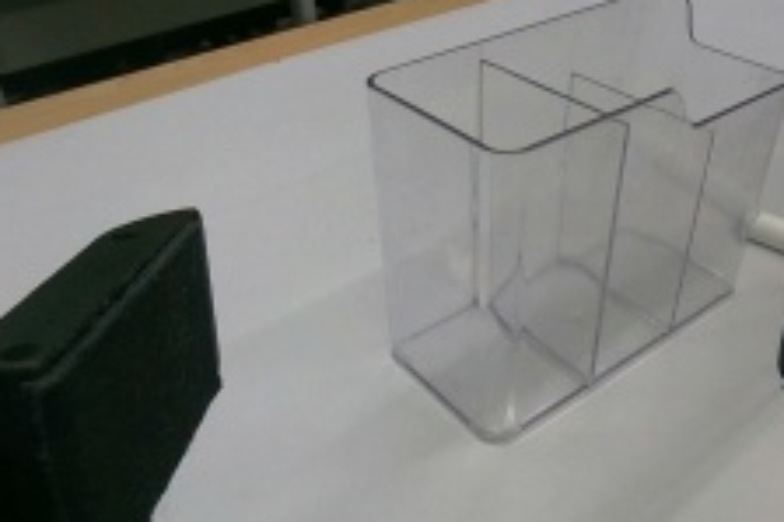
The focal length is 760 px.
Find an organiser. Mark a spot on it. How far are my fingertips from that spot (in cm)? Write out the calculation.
Where the fingertips would meet: pixel (517, 331), depth ≈ 11.2 cm
Organiser: pixel (575, 138), depth ≈ 18.9 cm
Forward = object depth - fingertip depth = 18.9 - 11.2 = 7.7 cm
Right of the fingertips ≈ 2.2 cm
Down from the fingertips ≈ -4.3 cm
Distance = √(forward² + right² + down²) = √(7.7² + 2.2² + (-4.3)²) = 9.1 cm
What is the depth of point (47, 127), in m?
0.465
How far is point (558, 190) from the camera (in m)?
0.195
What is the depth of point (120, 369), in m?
0.078
